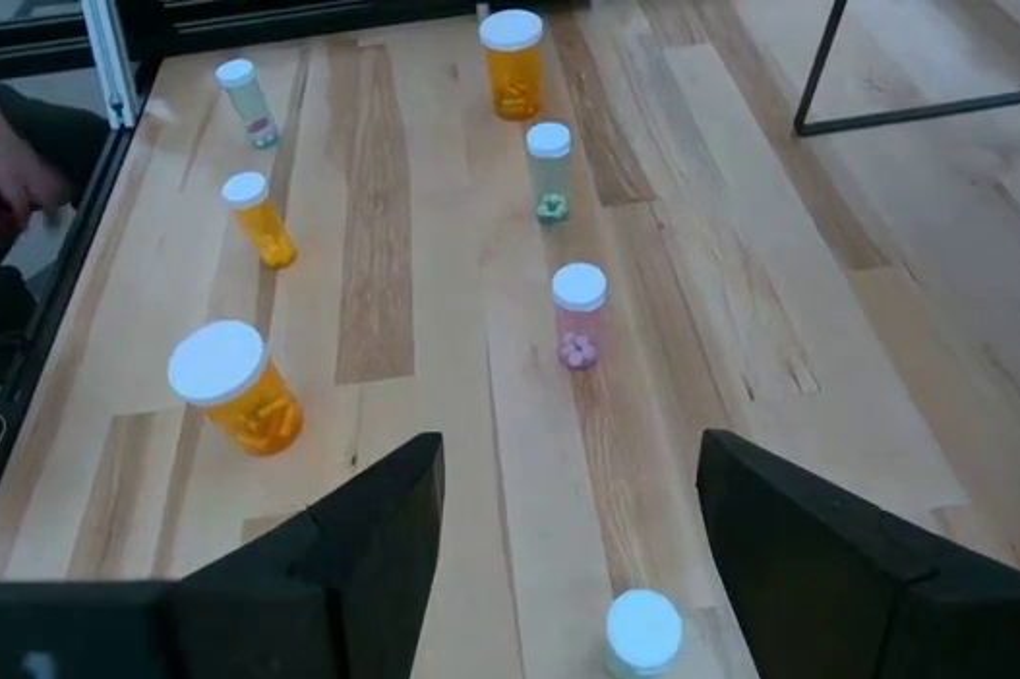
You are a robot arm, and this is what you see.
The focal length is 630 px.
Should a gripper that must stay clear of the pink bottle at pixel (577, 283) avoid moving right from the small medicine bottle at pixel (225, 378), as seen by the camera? yes
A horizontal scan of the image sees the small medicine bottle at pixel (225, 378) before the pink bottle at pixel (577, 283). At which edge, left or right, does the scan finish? right
